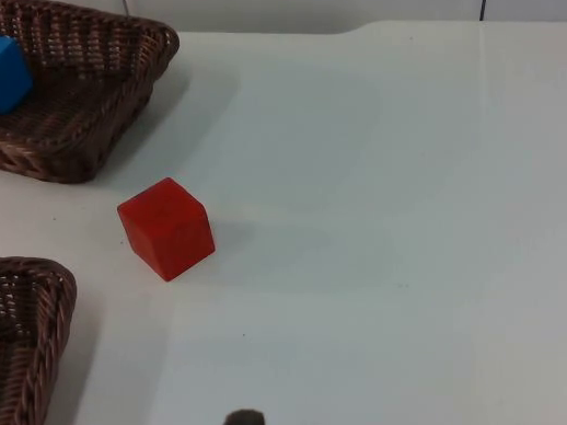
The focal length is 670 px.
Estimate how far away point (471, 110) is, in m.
0.622
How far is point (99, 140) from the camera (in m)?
0.556
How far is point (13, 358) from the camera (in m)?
0.456
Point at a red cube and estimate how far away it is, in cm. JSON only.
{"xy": [168, 229], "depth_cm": 48.1}
